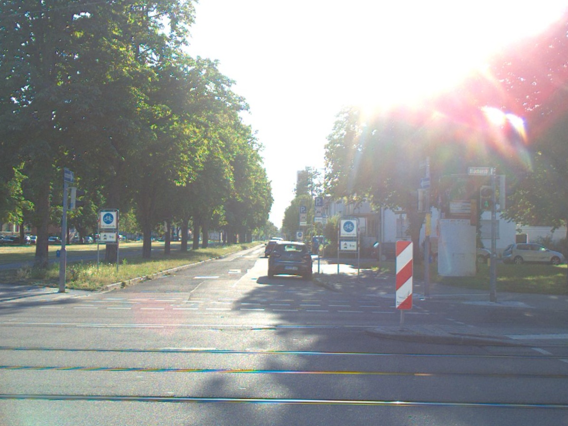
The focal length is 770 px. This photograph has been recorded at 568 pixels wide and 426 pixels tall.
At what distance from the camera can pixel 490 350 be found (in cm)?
1057

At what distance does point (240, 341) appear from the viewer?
10.9 m

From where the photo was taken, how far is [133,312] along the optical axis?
15.6 m

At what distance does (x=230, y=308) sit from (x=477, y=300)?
7.25m

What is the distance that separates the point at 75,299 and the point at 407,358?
11830 millimetres

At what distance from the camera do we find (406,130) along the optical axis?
1270 inches

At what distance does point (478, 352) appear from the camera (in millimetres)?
10215

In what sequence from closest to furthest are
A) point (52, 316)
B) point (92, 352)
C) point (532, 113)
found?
point (92, 352) → point (52, 316) → point (532, 113)

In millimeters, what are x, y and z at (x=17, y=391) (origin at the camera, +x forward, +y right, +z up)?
(7131, -2519, -1619)

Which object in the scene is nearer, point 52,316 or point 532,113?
point 52,316

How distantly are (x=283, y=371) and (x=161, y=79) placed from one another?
2747 centimetres

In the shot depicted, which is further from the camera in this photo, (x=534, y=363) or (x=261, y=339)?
(x=261, y=339)

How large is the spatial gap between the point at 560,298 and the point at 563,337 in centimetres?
947

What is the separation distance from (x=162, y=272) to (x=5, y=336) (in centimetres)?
2315

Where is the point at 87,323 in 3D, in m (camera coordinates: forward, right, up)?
(13.24, -3.43, -1.84)

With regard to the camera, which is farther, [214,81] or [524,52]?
[214,81]

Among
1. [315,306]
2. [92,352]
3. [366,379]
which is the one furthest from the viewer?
[315,306]

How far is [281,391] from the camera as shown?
23.6ft

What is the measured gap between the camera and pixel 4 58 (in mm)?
24317

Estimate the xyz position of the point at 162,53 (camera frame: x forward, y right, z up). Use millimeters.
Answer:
(35494, -5673, 7082)

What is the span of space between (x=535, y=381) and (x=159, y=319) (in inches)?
305

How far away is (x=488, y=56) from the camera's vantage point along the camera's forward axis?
2643cm

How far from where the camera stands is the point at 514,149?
2442 cm
